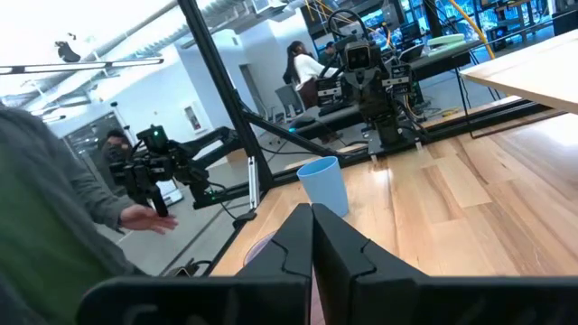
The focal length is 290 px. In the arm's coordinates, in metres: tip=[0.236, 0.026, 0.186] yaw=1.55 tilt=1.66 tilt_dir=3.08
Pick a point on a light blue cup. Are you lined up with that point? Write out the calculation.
Light blue cup: pixel (320, 175)
Where the gripper would land if lowered straight down: below the image
Error right in the image ≈ 0.006 m
Error up in the image ≈ 0.379 m
Image right, in the arm's axes = (cos(yaw), sin(yaw)) = (cos(1.55), sin(1.55)) = (0.021, 1.000)
Image up, in the arm's axes = (-sin(yaw), cos(yaw)) = (-1.000, 0.021)
Move = error right × image right + error up × image up = 0.006 × (0.021, 1.000) + 0.379 × (-1.000, 0.021) = (-0.379, 0.014) m
Goal = tip + move = (0.236, 0.026) + (-0.379, 0.014) = (-0.143, 0.040) m
Distance to move = √((-0.379)² + 0.014²) = 0.379 m
Lined up (within 0.02 m)? 0.379 ≥ 0.02, so no
